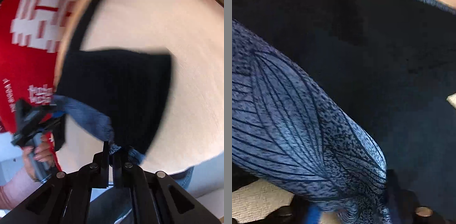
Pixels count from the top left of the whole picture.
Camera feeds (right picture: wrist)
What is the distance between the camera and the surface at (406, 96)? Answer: 0.148 m.
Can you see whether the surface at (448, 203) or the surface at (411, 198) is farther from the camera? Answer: The surface at (448, 203).
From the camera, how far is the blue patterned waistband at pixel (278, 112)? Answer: 0.085 m.
